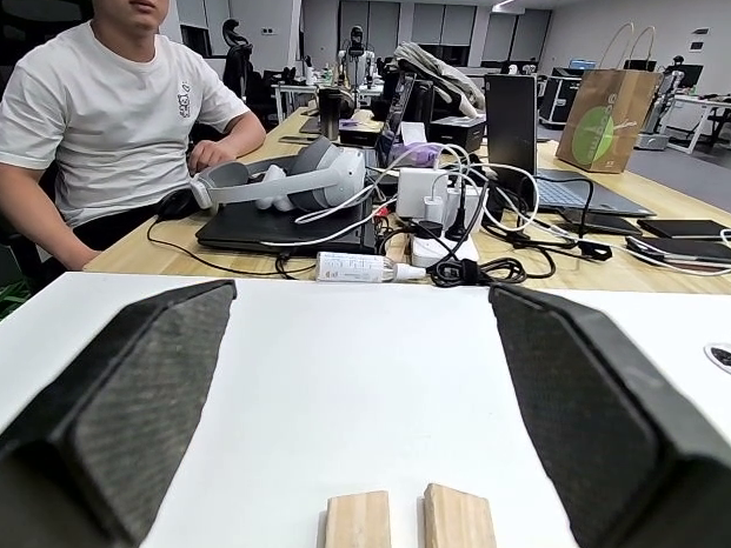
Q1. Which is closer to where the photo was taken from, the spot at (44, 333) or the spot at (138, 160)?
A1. The spot at (44, 333).

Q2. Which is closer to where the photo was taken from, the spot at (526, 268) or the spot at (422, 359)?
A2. The spot at (422, 359).

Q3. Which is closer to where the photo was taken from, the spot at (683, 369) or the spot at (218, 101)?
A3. The spot at (683, 369).

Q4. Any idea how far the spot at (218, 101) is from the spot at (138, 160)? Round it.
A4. 11 inches.

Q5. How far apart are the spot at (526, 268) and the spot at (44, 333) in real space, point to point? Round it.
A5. 23 inches.

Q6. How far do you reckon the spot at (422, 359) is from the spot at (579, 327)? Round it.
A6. 11 inches.

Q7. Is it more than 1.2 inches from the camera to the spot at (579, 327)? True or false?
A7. True.

